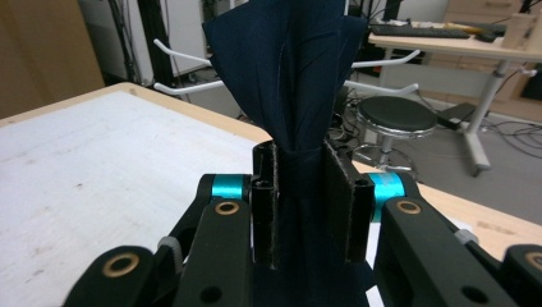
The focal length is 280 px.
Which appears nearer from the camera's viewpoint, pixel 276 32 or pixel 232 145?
pixel 276 32

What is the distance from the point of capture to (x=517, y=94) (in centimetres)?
197.8

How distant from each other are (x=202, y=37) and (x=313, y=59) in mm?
2705

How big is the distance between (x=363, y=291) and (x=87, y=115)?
0.668 m

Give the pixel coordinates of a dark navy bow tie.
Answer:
(290,70)

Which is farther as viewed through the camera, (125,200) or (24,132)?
(24,132)

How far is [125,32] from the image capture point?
49.19 inches

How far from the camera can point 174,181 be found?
1.379 feet

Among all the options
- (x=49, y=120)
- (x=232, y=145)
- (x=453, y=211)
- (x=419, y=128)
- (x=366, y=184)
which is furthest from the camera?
(x=419, y=128)

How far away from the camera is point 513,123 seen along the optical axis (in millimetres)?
1983

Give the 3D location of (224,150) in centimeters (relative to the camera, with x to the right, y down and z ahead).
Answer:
(-8.2, -0.5, 49.0)

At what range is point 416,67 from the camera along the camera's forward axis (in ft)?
5.398

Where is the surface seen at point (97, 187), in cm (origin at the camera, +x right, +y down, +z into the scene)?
(-25.3, 5.0, 40.3)

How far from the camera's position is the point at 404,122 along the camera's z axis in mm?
1067

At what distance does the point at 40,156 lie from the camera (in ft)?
1.537

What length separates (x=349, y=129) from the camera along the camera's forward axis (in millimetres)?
1851

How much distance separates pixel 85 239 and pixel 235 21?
34.7 centimetres

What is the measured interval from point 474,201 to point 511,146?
0.718m
